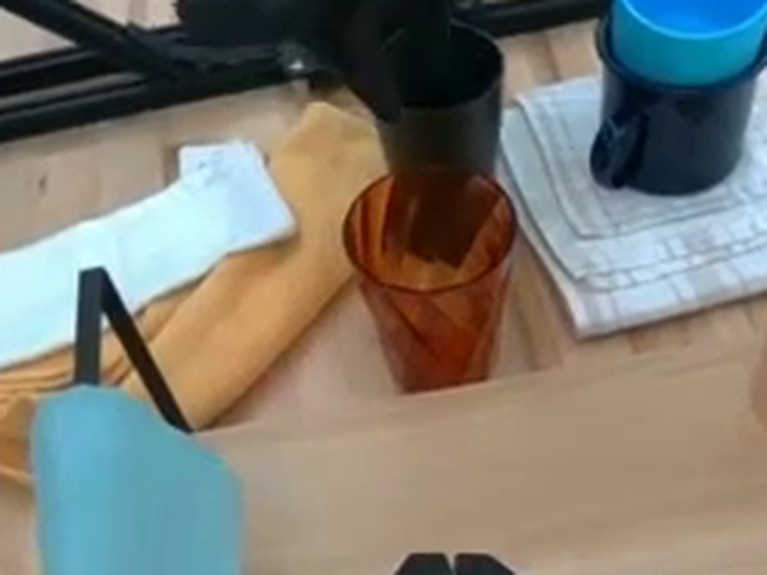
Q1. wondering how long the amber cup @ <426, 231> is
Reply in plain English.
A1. A ruler laid along the amber cup @ <426, 231> would read about 4.7 in.

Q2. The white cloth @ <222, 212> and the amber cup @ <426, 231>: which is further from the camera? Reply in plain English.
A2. Seen from the camera, of the white cloth @ <222, 212> and the amber cup @ <426, 231> the further one is the white cloth.

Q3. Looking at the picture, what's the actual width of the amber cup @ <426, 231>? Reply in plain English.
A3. The width across the amber cup @ <426, 231> works out to 3.0 in.

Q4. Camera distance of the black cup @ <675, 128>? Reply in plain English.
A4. The camera is separated from the black cup @ <675, 128> by 23.2 in.

